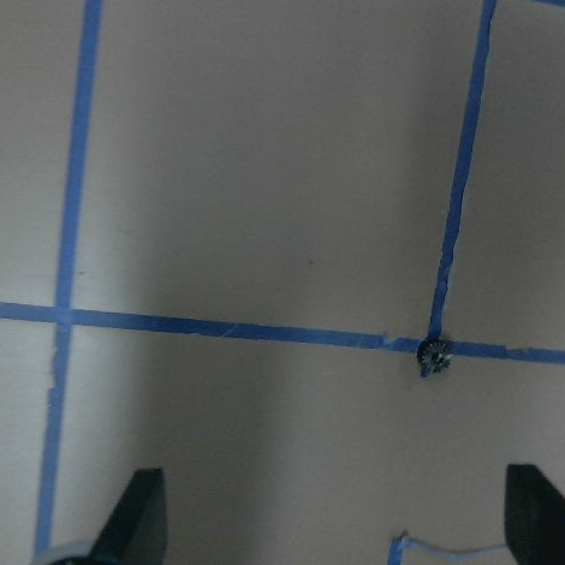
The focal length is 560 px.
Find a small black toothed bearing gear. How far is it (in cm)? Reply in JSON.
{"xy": [435, 351], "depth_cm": 38.3}
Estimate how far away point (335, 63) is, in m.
0.352
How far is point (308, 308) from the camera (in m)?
0.370
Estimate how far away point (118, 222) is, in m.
0.347
